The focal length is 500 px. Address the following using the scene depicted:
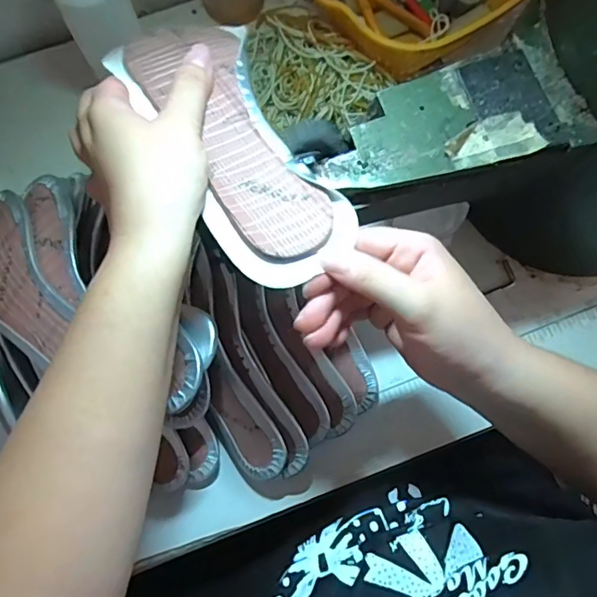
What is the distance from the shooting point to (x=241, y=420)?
412 millimetres

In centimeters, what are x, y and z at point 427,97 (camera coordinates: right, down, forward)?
(8.0, -12.5, 31.4)

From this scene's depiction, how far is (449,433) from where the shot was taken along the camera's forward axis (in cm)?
44.2

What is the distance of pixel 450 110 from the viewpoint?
31.2 centimetres

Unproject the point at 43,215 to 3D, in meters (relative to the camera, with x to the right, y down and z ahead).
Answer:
(-0.199, -0.065, 0.392)

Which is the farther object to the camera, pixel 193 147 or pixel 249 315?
pixel 249 315

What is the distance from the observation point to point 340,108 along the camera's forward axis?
47.2cm

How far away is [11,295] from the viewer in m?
0.365

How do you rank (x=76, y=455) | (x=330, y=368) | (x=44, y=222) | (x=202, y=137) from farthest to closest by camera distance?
(x=330, y=368) > (x=44, y=222) > (x=202, y=137) > (x=76, y=455)

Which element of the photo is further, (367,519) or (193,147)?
(367,519)

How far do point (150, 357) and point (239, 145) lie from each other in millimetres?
134

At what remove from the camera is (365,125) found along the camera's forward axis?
0.311m

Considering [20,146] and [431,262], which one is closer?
[431,262]

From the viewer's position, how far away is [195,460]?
42.5 centimetres

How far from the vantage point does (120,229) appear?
0.262 meters

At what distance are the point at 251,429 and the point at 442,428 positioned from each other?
168 mm

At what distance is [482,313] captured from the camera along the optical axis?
0.919ft

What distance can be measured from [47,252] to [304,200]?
0.679 ft

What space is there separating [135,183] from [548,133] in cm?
24.5

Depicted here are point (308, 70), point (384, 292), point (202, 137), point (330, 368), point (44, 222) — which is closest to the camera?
point (384, 292)

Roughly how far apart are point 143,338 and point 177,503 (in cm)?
24.3

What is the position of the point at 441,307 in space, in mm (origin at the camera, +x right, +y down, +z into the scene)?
(76, 5, 267)

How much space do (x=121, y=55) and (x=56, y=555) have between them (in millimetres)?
294
